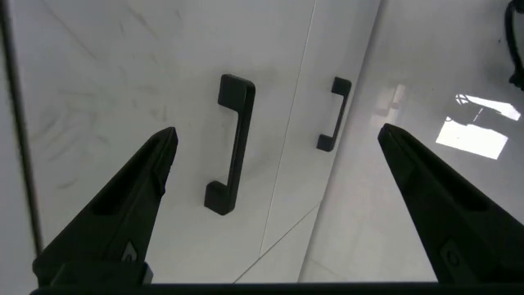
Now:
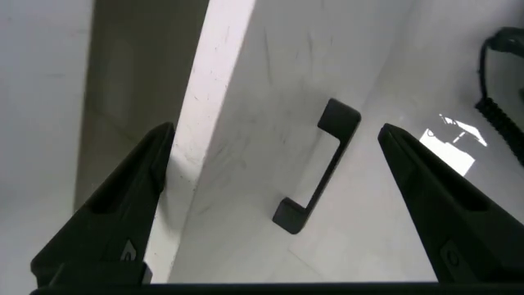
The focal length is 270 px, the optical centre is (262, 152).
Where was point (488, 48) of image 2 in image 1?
[514, 11]
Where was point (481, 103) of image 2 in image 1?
[515, 76]
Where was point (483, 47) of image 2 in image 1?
[508, 10]
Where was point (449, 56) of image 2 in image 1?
[466, 29]
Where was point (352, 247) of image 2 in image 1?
[390, 255]
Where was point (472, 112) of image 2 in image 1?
[505, 87]
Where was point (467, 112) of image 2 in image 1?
[498, 88]
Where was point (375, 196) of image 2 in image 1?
hidden
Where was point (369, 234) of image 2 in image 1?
[407, 238]
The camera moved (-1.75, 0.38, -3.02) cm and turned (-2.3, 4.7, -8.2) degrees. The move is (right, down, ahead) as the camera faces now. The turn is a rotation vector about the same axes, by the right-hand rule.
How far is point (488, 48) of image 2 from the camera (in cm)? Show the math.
In image 1: (514, 11)
Lens distortion: small
Without the rotation = (514, 11) rotated by (2.3, -4.7, 8.2) degrees = (496, 42)
Parallax in x = 496 - 488 = 8 px, too small to triangulate
Estimated depth ~ 42.4 cm
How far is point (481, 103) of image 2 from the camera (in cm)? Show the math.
In image 1: (515, 76)
Lens distortion: small
Without the rotation = (515, 76) rotated by (2.3, -4.7, 8.2) degrees = (487, 103)
Parallax in x = 487 - 481 = 6 px, too small to triangulate
Estimated depth ~ 40.5 cm
